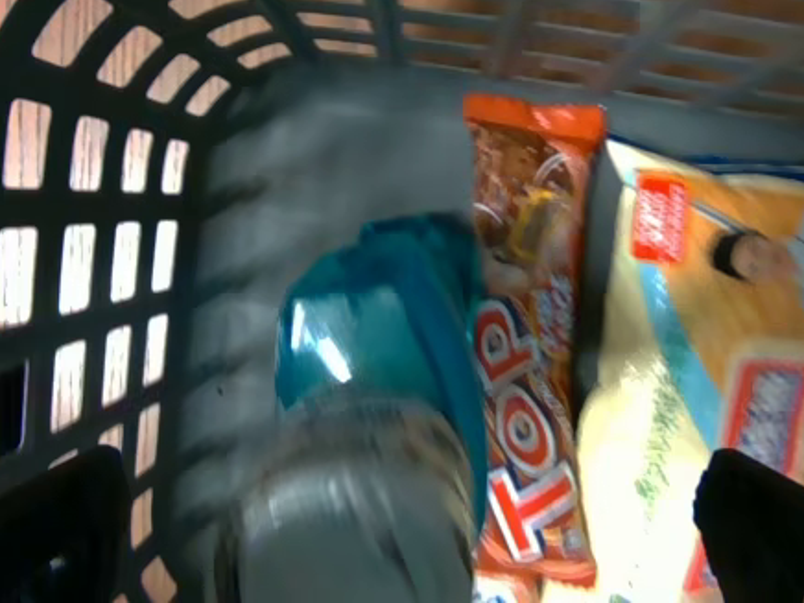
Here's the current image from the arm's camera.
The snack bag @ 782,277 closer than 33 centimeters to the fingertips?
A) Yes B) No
A
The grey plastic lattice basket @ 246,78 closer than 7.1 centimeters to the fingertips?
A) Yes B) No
B
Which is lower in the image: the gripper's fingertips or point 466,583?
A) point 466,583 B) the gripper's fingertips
A
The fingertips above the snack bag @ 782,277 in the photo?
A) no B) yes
A
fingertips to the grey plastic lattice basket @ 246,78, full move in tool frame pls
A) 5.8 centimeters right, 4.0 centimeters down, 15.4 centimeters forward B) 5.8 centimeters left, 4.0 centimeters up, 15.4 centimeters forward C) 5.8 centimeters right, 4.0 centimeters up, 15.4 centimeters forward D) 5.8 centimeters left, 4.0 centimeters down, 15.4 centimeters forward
B
